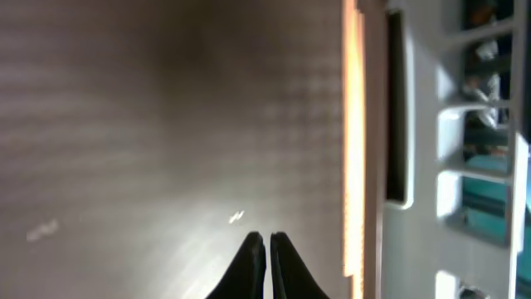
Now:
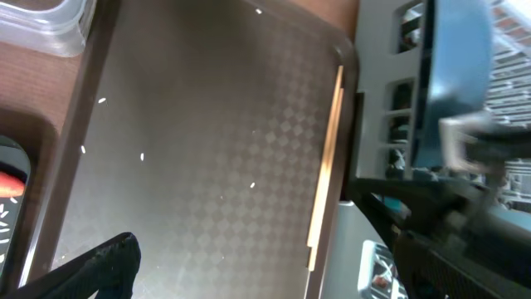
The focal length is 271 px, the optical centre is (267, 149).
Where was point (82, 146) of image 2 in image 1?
out of view
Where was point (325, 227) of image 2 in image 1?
[367, 244]
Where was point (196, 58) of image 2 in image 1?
[60, 41]
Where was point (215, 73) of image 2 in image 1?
[106, 57]
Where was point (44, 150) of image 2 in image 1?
out of view
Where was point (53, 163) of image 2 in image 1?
out of view
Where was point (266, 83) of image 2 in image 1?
[209, 44]
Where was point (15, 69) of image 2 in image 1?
out of view
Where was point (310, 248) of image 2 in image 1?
[350, 277]
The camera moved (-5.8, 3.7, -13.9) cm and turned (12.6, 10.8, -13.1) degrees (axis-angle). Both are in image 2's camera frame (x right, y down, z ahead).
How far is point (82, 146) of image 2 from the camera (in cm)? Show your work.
Same point in image 1: out of view, so can't triangulate
Depth by eye ~ 23.5 cm
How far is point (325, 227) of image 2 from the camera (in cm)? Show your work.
Same point in image 1: (367, 244)
Lens distortion: small
With the camera's turn undone = (367, 244) rotated by (-12.6, -10.8, 13.1) degrees = (288, 328)
Shift in y = 328 - 227 = 101 px
Pixels from centre = 328 - 149 = 179 px
Depth = (focal length * move down - pixels from centre * move ahead) / shift = (271 * 3.7 - 179 * (-13.9)) / 101 = (1002.7 - (-2488.1)) / 101 = 3490.8 / 101 = 34.6 cm
